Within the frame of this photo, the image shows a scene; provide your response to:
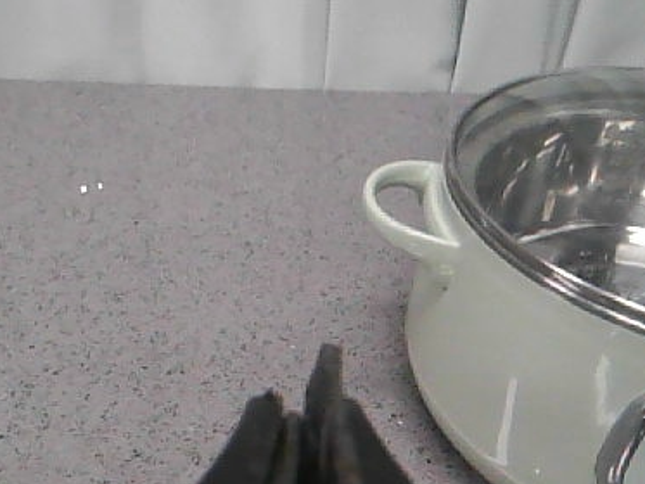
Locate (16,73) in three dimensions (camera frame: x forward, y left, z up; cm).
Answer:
(73.4, 26.3, 14.5)

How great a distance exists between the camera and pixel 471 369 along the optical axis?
36.1cm

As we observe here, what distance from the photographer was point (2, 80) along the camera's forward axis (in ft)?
2.422

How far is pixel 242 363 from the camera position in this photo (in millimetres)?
463

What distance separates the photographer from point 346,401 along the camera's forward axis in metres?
0.119

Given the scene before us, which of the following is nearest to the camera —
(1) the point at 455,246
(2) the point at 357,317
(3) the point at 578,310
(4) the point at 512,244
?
(3) the point at 578,310

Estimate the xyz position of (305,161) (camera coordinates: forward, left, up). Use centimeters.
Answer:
(65.3, 1.3, 6.2)

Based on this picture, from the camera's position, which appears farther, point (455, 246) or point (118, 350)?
point (118, 350)

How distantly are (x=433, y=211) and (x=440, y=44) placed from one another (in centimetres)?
40.6

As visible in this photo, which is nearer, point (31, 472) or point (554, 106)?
point (31, 472)

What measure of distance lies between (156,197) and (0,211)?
103mm

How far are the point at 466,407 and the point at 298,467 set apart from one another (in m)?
0.267

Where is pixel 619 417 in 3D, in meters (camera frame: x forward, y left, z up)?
(0.314, -0.110, -0.065)

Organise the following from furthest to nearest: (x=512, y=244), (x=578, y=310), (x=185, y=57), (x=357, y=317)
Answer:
(x=185, y=57)
(x=357, y=317)
(x=512, y=244)
(x=578, y=310)

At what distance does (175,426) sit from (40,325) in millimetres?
112

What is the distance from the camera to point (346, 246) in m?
0.562

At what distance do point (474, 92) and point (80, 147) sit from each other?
1.157 ft

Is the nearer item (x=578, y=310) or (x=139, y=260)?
(x=578, y=310)

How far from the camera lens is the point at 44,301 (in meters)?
0.496

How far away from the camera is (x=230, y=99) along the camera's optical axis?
2.412 feet

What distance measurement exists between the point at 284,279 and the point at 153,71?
0.998 feet

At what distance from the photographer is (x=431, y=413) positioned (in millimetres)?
440

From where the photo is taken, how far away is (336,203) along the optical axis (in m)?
0.606
